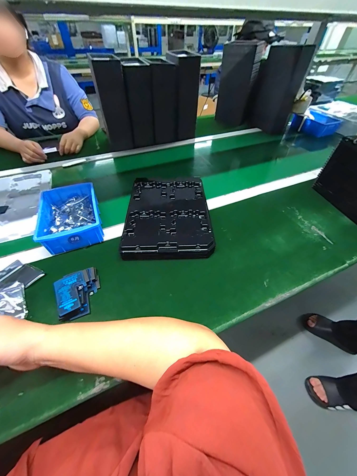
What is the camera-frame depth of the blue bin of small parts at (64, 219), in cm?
48.0
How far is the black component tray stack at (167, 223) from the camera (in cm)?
50.8
